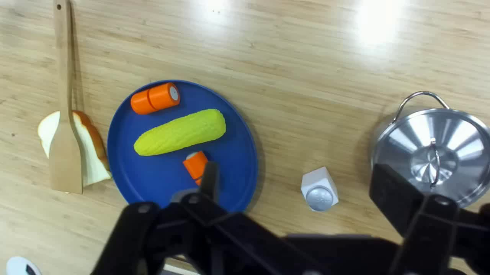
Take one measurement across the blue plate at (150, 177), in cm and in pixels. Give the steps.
Real size ≈ 17.5 cm
Opposite edges: (180, 190), (187, 81)
Apparent size = √((187 − 180)² + (190 − 81)²) = 109 px
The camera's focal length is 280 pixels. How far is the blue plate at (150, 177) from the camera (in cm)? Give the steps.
Depth = focal length × real size / apparent size = 280 × 17.5 / 109 = 45.0 cm
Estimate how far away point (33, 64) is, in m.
0.458
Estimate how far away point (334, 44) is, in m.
0.353
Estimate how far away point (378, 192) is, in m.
0.152
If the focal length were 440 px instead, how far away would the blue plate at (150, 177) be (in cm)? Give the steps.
Depth = focal length × real size / apparent size = 440 × 17.5 / 109 = 70.6 cm
